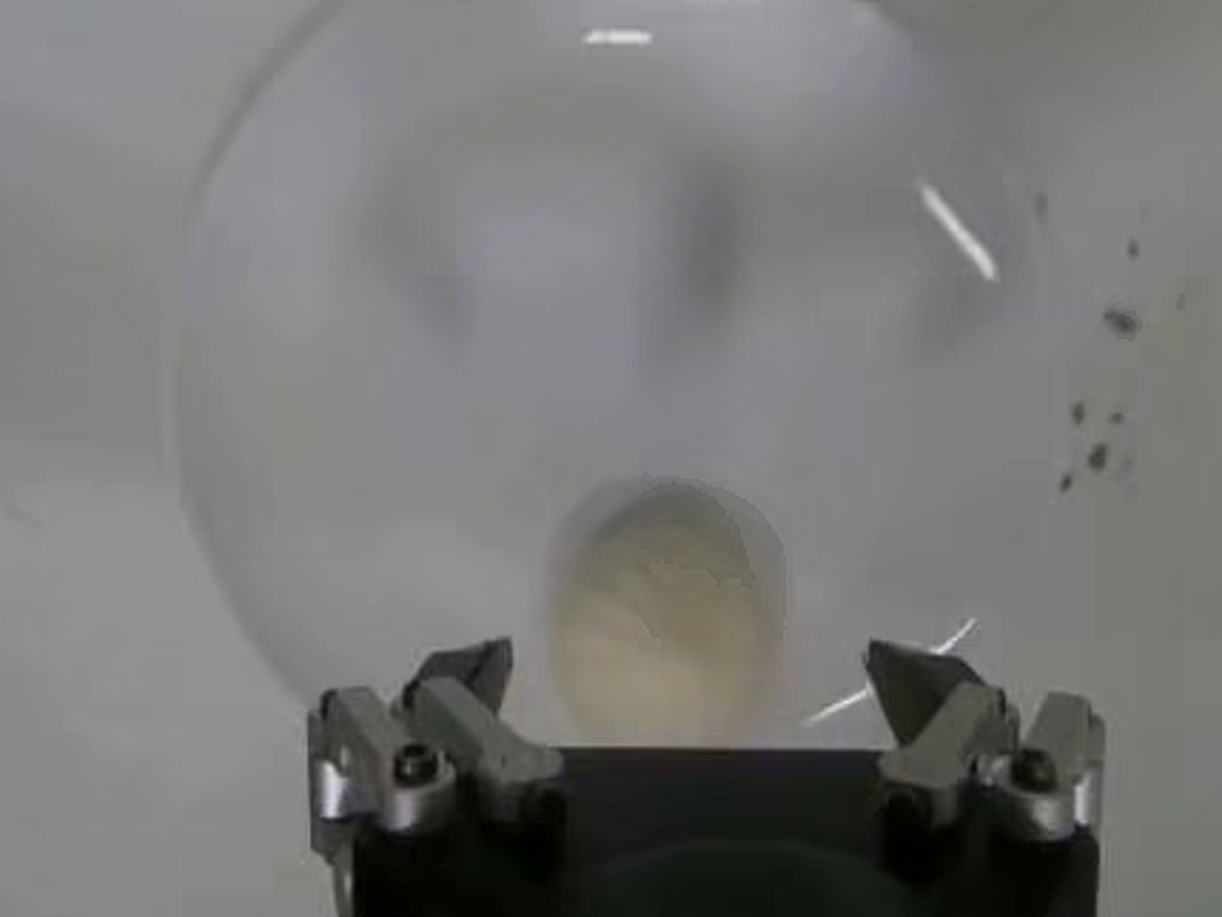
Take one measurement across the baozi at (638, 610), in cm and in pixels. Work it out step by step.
Actual span ≈ 8.5 cm
Edges: (554, 610), (781, 610)
Apparent span = 781 - 554 = 227 px
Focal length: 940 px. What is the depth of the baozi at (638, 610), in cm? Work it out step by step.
Depth = focal length × actual span / apparent span = 940 × 8.5 / 227 = 35.2 cm
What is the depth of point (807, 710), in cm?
35.0
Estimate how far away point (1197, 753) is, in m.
0.392
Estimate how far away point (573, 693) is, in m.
0.333
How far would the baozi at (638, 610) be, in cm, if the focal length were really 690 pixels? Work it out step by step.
Depth = focal length × actual span / apparent span = 690 × 8.5 / 227 = 25.8 cm
